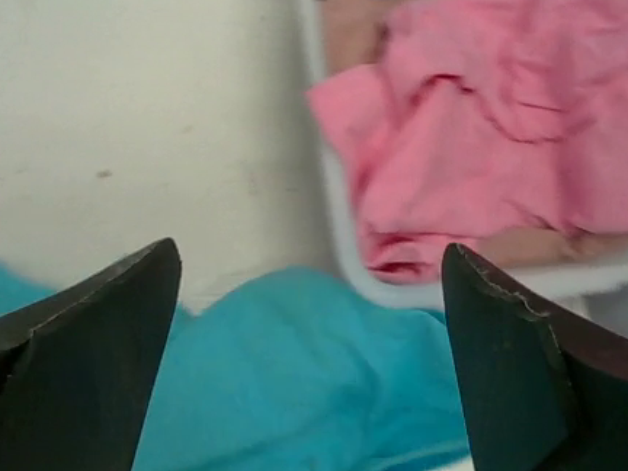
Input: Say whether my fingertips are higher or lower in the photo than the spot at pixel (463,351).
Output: higher
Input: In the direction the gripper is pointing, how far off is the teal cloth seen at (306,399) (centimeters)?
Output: approx. 5.8 centimeters
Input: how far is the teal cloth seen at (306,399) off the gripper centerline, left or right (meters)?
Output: left 0.013 meters
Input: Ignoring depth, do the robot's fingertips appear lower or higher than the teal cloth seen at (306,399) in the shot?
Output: higher
